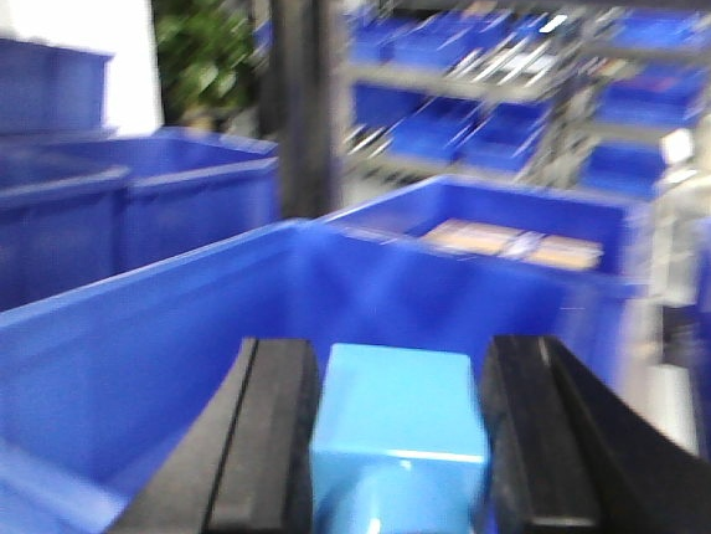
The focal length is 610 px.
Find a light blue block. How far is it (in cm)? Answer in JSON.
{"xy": [401, 440], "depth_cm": 9.9}
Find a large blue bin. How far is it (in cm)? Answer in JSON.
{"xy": [112, 365], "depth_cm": 44.4}
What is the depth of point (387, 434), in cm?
10.0
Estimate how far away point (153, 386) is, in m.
0.487
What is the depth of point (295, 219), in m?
0.986
